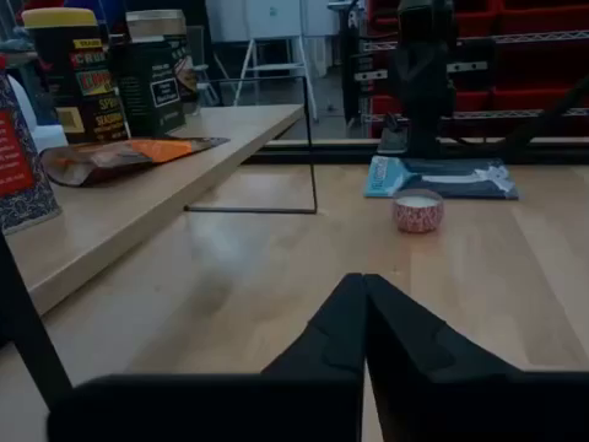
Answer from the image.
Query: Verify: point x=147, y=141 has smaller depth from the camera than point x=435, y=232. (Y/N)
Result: Y
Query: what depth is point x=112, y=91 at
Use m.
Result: About 0.350 metres
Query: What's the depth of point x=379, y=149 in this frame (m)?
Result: About 0.735 metres
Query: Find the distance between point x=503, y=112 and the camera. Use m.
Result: About 1.872 metres
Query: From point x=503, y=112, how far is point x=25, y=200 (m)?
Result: About 2.097 metres
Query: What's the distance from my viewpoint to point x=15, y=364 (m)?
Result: About 0.346 metres
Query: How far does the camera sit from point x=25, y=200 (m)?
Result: About 0.211 metres
